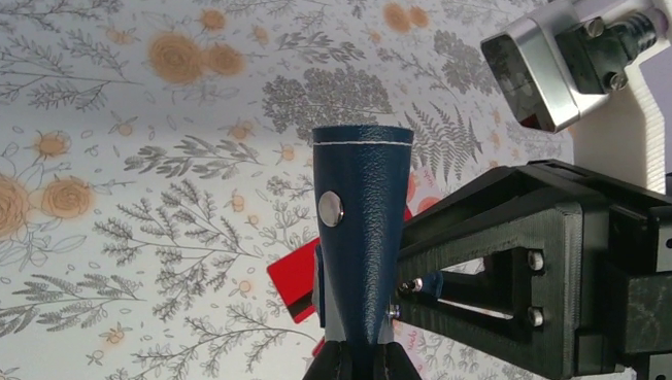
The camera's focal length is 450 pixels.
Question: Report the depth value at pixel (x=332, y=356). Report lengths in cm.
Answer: Somewhere near 8.1 cm.

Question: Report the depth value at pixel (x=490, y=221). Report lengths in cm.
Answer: Somewhere near 15.1 cm.

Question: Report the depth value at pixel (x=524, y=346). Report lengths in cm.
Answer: Somewhere near 15.2 cm.

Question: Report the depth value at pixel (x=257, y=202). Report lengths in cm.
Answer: Somewhere near 37.8 cm.

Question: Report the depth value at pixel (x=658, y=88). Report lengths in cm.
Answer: Somewhere near 67.5 cm.

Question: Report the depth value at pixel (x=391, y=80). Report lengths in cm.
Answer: Somewhere near 50.4 cm.

